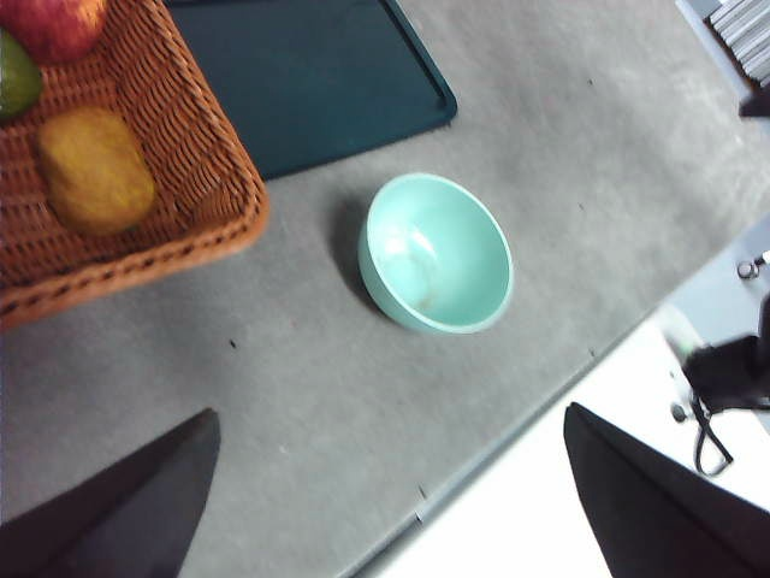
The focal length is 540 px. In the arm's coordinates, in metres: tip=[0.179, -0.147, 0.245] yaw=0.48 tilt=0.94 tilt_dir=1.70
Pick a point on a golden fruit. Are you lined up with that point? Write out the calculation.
Golden fruit: pixel (95, 169)
Going straight down, the gripper lands at: (222, 522)
Gap right in the picture: about -0.102 m
Gap up in the picture: about 0.165 m
Picture right, in the arm's axes = (cos(yaw), sin(yaw)) = (cos(0.48), sin(0.48)) = (0.887, 0.462)
Picture up, in the arm's axes = (-sin(yaw), cos(yaw)) = (-0.462, 0.887)
Move = gap right * picture right + gap up * picture up = -0.102 * (0.887, 0.462) + 0.165 * (-0.462, 0.887) = (-0.167, 0.099) m
Target = tip + move = (0.179, -0.147) + (-0.167, 0.099) = (0.012, -0.048) m
Length of the move = sqrt((-0.167)^2 + 0.099^2) = 0.194 m
Lined up (within 0.02 m)? 0.194 >= 0.02, so no
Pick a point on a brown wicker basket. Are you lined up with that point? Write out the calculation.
Brown wicker basket: pixel (182, 134)
Going straight down, the gripper lands at: (222, 522)
Gap right in the picture: about -0.066 m
Gap up in the picture: about 0.211 m
Picture right, in the arm's axes = (cos(yaw), sin(yaw)) = (cos(0.48), sin(0.48)) = (0.887, 0.462)
Picture up, in the arm's axes = (-sin(yaw), cos(yaw)) = (-0.462, 0.887)
Move = gap right * picture right + gap up * picture up = -0.066 * (0.887, 0.462) + 0.211 * (-0.462, 0.887) = (-0.156, 0.157) m
Target = tip + move = (0.179, -0.147) + (-0.156, 0.157) = (0.023, 0.010) m
Length of the move = sqrt((-0.156)^2 + 0.157^2) = 0.221 m
Lined up (within 0.02 m)? 0.221 >= 0.02, so no
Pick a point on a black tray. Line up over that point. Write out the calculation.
Black tray: pixel (307, 72)
Going straight down, the gripper lands at: (222, 522)
Gap right in the picture: about 0.014 m
Gap up in the picture: about 0.342 m
Picture right, in the arm's axes = (cos(yaw), sin(yaw)) = (cos(0.48), sin(0.48)) = (0.887, 0.462)
Picture up, in the arm's axes = (-sin(yaw), cos(yaw)) = (-0.462, 0.887)
Move = gap right * picture right + gap up * picture up = 0.014 * (0.887, 0.462) + 0.342 * (-0.462, 0.887) = (-0.146, 0.310) m
Target = tip + move = (0.179, -0.147) + (-0.146, 0.310) = (0.033, 0.163) m
Length of the move = sqrt((-0.146)^2 + 0.310^2) = 0.343 m
Lined up before the move (within 0.02 m)? 0.343 >= 0.02, so no
